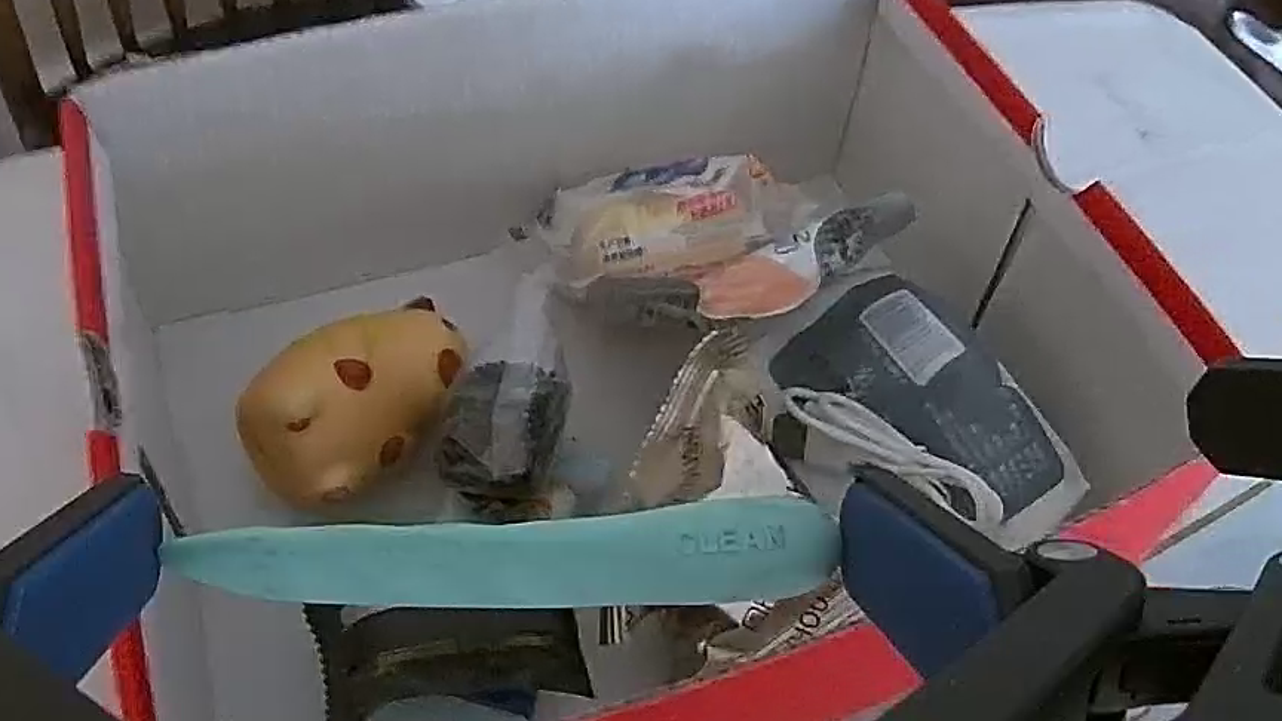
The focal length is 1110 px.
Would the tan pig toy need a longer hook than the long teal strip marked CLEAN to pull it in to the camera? yes
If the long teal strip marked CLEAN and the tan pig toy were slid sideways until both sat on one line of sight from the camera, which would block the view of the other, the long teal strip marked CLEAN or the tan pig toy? the long teal strip marked CLEAN
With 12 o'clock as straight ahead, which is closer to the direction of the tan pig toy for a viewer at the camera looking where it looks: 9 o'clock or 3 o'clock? 9 o'clock
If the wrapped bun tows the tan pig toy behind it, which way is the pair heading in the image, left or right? right
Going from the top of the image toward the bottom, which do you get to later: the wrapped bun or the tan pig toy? the tan pig toy
